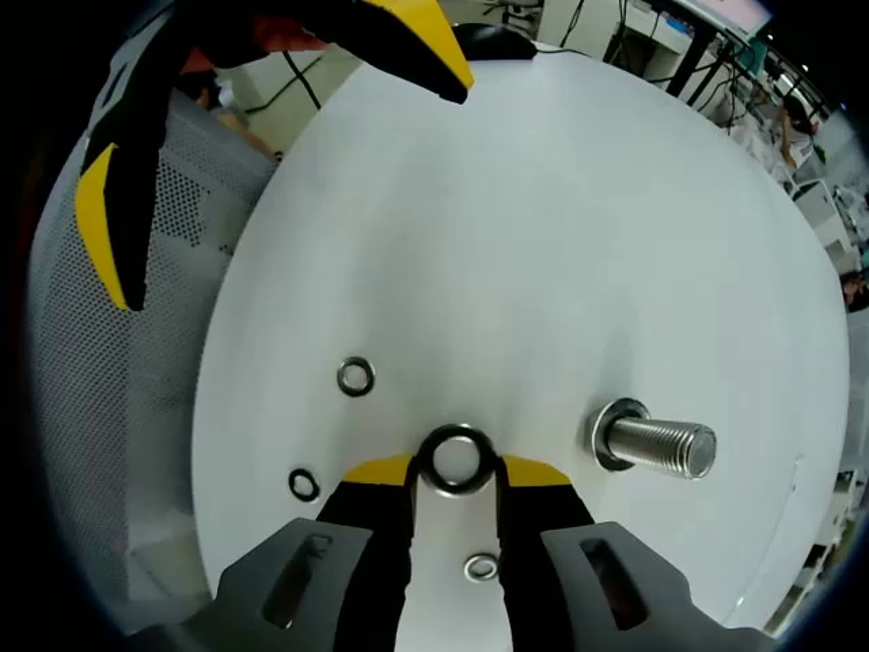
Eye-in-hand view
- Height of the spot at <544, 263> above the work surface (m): 0.000
